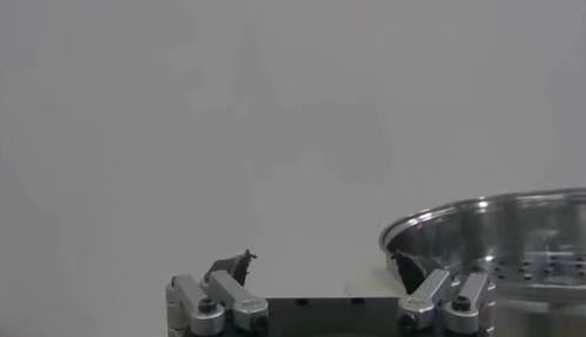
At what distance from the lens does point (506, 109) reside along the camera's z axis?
0.66 m

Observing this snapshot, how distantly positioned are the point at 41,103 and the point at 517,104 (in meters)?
0.78

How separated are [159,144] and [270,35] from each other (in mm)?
245

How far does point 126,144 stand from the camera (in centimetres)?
60.5

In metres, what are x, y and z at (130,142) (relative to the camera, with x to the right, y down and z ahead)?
(-0.254, -0.040, 0.606)

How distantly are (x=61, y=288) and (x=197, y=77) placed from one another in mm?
399

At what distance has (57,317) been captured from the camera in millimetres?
618

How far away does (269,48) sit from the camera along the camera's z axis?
61.2 cm

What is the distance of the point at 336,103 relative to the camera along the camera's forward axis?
0.63 metres

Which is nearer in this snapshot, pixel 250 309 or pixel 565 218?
pixel 250 309

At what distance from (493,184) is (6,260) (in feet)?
2.67

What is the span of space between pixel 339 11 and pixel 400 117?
200 millimetres

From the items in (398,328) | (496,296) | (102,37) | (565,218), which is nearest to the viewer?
(398,328)

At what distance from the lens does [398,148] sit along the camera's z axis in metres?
0.65

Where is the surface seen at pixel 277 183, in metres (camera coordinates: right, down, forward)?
(-0.025, 0.025, 0.631)

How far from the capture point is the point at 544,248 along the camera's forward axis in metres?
0.42

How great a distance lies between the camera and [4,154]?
0.59 m

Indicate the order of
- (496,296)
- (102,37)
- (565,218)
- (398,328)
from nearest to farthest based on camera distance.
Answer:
(398,328)
(496,296)
(565,218)
(102,37)

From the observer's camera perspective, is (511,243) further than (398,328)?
Yes

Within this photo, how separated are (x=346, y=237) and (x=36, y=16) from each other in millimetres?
588

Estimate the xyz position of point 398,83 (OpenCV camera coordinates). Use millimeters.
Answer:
(176, -142, 636)

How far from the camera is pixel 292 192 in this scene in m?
0.64

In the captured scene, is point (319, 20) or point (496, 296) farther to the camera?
point (319, 20)
